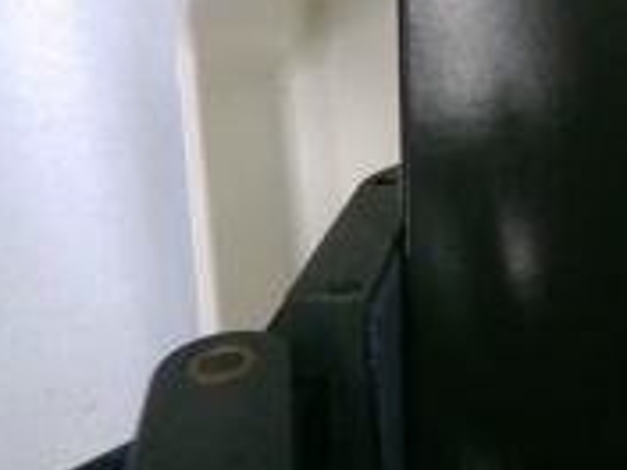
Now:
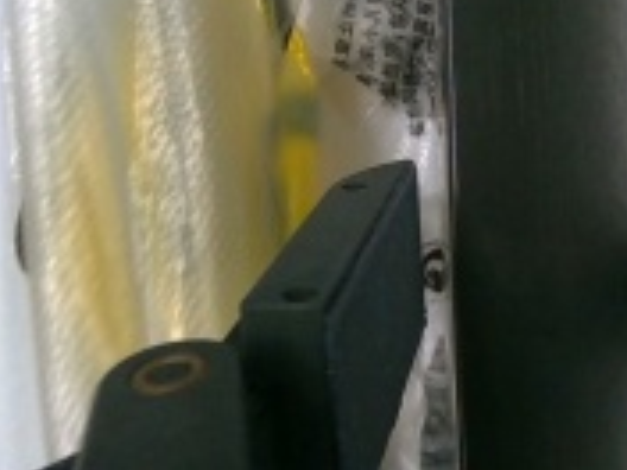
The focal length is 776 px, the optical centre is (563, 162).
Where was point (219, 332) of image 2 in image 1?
on the gripper
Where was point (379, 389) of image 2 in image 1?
on the gripper
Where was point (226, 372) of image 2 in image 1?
on the gripper
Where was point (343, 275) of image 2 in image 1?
on the gripper
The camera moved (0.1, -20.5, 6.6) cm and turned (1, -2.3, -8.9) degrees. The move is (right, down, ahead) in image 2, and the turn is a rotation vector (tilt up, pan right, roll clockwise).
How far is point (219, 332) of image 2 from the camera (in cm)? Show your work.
Same point in image 1: it moves with the camera, so can't triangulate
Estimated depth: about 10.7 cm
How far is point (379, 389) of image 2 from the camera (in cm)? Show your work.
Same point in image 1: it moves with the camera, so can't triangulate
Estimated depth: about 8.1 cm
